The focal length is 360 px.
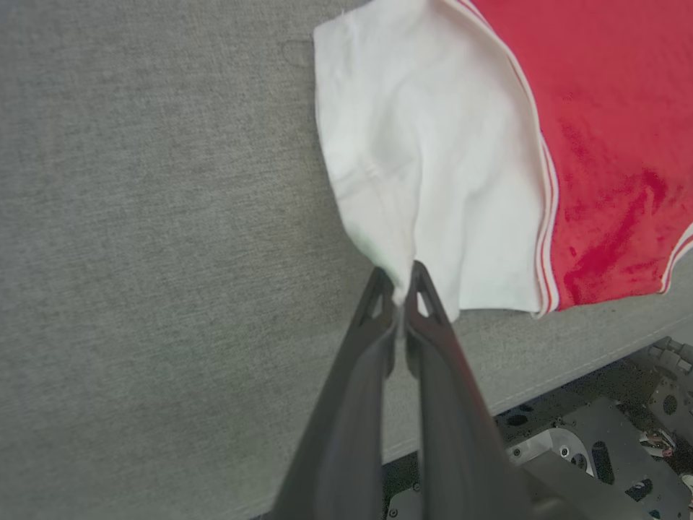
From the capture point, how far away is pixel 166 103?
5.30 inches

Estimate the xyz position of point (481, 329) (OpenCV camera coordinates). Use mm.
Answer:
(63, 33, 160)

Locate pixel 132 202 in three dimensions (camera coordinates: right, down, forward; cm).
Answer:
(-7.7, -2.1, 13.4)

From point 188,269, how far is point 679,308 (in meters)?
0.271

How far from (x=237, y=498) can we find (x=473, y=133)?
0.185m

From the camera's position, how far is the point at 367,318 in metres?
0.084

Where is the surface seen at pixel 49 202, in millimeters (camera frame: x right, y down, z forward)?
(-103, -20, 130)

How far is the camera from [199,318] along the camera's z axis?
141 mm

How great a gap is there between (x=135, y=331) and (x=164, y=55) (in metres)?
0.103

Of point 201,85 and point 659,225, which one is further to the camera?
point 659,225

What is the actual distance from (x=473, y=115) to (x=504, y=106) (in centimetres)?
1.7

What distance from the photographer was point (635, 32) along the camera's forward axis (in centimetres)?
16.4

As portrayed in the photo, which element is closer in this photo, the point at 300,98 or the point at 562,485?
the point at 300,98

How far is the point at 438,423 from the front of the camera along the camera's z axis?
0.062 meters

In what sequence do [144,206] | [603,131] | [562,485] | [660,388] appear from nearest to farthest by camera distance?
[144,206] → [603,131] → [562,485] → [660,388]

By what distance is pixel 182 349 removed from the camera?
0.463 feet

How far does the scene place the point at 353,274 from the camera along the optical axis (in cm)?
14.9

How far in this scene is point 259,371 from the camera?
5.78 inches

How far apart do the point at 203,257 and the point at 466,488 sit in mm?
118

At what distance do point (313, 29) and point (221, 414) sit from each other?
160 mm

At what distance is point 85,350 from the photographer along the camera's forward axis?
0.444 feet

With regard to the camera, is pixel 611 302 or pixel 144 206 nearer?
pixel 144 206

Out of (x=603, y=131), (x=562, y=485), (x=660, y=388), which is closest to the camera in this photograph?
(x=603, y=131)
